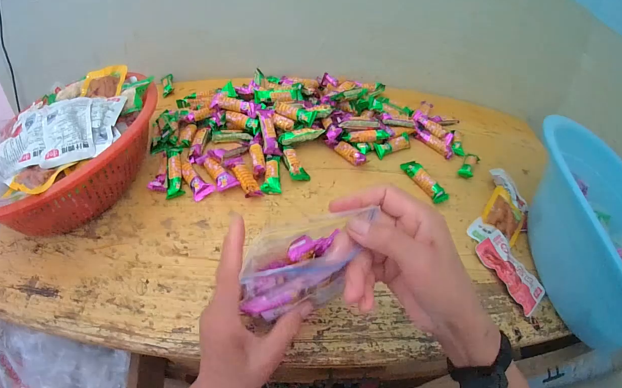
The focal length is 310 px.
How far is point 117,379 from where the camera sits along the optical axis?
309 mm

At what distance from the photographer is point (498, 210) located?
47.2 cm

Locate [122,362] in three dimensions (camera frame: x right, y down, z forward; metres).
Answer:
(-0.253, 0.224, 0.318)

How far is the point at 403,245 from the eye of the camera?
0.704 feet

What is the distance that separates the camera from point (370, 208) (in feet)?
0.818

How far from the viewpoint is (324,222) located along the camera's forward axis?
0.246 metres

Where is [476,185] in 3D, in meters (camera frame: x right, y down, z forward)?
(0.322, -0.027, 0.541)

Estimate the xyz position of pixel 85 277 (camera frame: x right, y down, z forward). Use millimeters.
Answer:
(-297, 103, 320)

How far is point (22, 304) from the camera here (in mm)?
274

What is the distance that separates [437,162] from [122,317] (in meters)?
0.571

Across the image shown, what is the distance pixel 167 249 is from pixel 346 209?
251mm

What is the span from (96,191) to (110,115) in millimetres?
114

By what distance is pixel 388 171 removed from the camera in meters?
0.517

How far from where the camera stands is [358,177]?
0.499 metres

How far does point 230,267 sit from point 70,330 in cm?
25.4

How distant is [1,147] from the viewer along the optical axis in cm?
30.1
